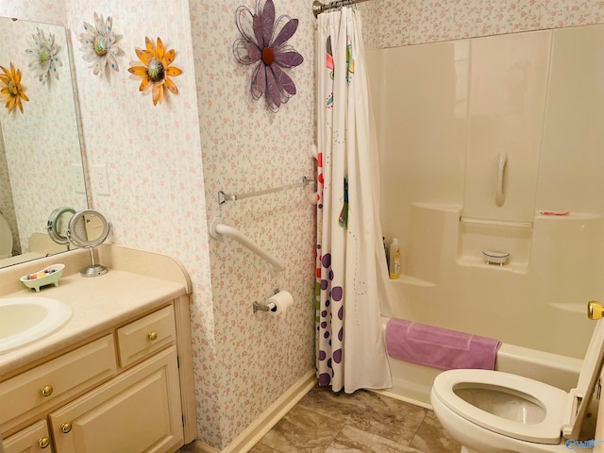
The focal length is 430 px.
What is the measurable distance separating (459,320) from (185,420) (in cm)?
166

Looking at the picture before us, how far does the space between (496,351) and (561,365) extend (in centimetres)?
23

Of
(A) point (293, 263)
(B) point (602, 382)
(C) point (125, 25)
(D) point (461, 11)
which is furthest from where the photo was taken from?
(D) point (461, 11)

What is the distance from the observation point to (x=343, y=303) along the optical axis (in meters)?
2.09

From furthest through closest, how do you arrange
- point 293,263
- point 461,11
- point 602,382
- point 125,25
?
1. point 461,11
2. point 293,263
3. point 125,25
4. point 602,382

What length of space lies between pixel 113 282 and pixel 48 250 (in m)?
0.30

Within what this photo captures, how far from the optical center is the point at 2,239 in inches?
61.6

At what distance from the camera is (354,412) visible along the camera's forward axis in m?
2.04

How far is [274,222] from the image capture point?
1873 mm

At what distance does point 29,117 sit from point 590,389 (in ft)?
6.95

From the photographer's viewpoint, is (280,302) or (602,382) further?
(280,302)

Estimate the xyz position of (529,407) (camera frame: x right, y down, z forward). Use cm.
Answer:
(83, 66, 157)

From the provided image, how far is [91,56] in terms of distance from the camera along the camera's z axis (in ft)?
5.39

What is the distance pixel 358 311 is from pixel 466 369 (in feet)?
1.80

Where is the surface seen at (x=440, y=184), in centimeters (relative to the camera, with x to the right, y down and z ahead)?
(85, -26, 263)

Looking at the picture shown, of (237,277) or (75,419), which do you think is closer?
(75,419)

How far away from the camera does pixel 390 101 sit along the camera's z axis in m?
2.70

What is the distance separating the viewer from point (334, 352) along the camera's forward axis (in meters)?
2.12

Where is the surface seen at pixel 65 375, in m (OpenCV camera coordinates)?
(-0.68, 0.43, 1.24)

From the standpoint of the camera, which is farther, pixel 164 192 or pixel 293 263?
pixel 293 263

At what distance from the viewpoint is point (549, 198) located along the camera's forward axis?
7.70ft

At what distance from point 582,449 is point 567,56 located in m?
1.87

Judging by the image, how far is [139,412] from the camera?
4.91 feet
